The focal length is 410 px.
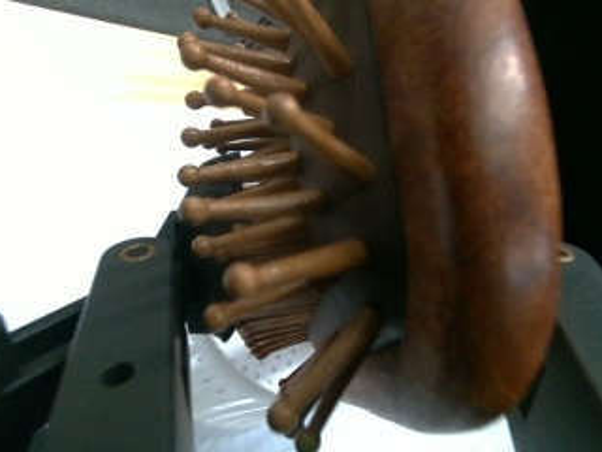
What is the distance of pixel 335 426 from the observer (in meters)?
0.236

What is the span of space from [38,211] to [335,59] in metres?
0.190

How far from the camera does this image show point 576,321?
2.56 inches

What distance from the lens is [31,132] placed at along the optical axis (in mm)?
217

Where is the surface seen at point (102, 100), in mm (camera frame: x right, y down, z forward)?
(-126, -80, 257)

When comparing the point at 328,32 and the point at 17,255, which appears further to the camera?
the point at 17,255

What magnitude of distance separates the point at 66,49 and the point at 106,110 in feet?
0.178

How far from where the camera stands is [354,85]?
0.068 metres

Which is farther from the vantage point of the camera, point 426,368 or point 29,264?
point 29,264

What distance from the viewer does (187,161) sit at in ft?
0.890

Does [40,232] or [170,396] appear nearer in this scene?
[170,396]

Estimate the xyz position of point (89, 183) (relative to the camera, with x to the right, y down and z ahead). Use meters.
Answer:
(-0.116, -0.023, 0.223)

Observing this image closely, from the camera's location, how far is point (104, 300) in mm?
69

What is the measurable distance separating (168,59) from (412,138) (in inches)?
12.04

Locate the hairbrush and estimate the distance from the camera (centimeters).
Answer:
[463, 189], 5.3 centimeters

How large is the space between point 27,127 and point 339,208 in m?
0.217

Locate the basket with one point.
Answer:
[226, 390]

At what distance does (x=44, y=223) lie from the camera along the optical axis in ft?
0.653

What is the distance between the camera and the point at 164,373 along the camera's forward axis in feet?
0.182
